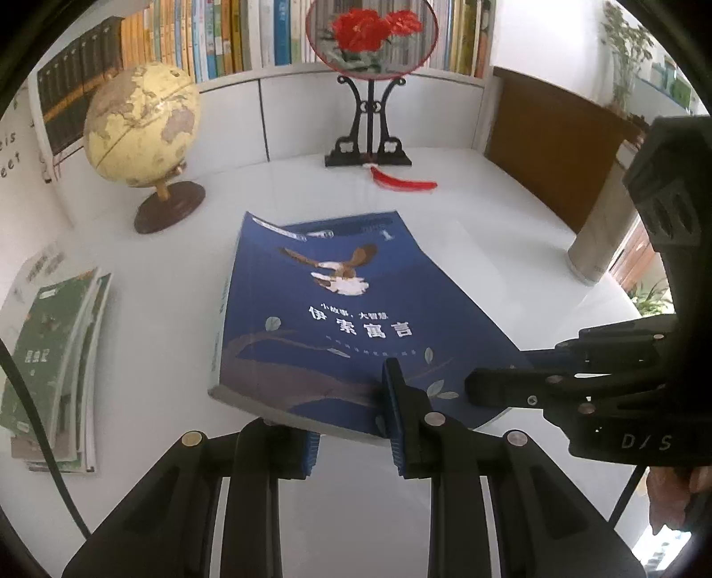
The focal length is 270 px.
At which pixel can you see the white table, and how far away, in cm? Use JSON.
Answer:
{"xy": [489, 239], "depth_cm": 32.3}

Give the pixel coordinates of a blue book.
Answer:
(321, 320)

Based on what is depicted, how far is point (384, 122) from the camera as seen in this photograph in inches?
15.63

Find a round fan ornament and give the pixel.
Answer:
[370,50]

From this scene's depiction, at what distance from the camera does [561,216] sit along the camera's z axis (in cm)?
38.9

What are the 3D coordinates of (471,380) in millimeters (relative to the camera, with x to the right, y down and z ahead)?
(62, 44, 128)

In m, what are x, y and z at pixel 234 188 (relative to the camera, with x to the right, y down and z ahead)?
(-0.198, -0.180, 0.400)

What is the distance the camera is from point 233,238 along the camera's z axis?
0.31 m

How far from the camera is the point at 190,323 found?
231mm

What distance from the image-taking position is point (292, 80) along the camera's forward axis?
0.36 m

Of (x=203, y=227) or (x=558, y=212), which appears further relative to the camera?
(x=558, y=212)

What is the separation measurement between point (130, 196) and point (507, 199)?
0.73 meters

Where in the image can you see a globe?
[141, 124]

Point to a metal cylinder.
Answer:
[596, 249]

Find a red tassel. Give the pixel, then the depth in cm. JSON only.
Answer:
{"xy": [405, 182], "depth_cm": 40.0}

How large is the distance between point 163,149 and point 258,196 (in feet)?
0.55

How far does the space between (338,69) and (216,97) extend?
21.6cm

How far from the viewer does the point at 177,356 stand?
207mm

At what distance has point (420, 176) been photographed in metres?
0.43

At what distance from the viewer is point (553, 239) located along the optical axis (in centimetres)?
33.9

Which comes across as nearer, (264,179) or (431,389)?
(431,389)

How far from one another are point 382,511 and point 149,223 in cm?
46.1
